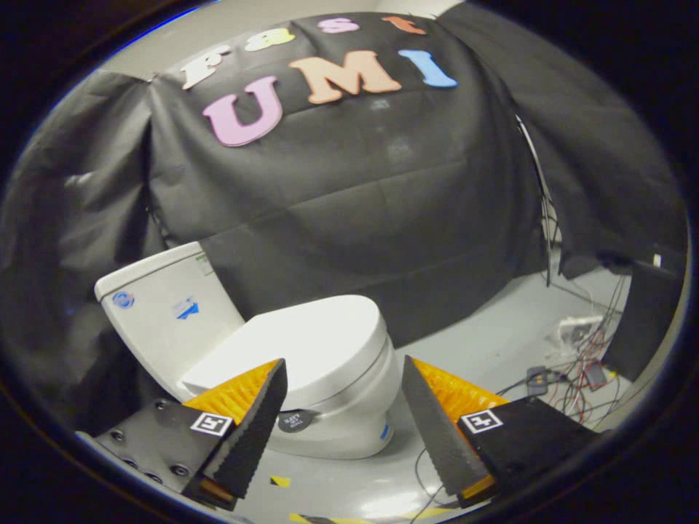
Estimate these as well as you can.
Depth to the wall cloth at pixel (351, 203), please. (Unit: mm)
It's roughly 765 mm from the lens.
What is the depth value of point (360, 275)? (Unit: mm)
Around 829 mm.
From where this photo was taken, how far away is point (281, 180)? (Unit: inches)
Close to 28.9 in.
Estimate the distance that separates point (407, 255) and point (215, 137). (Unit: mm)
That's roughly 881 mm.
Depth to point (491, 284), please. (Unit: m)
Close to 0.910 m.
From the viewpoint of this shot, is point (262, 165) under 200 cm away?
yes
